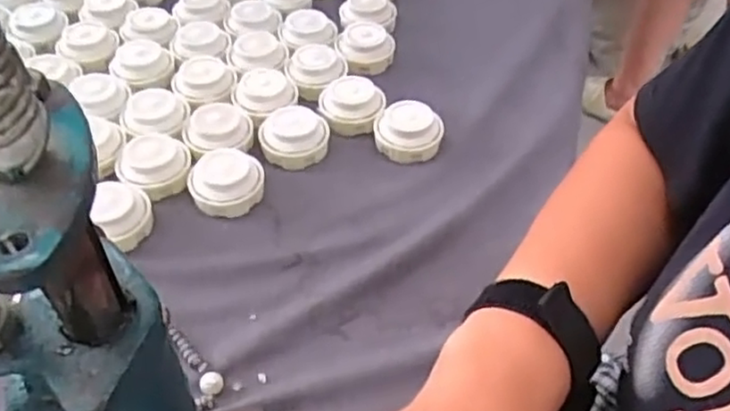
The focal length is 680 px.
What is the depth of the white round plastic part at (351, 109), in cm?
65.3
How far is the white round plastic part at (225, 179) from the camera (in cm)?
58.4
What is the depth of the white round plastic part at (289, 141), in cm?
62.5
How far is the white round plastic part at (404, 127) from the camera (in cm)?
62.7
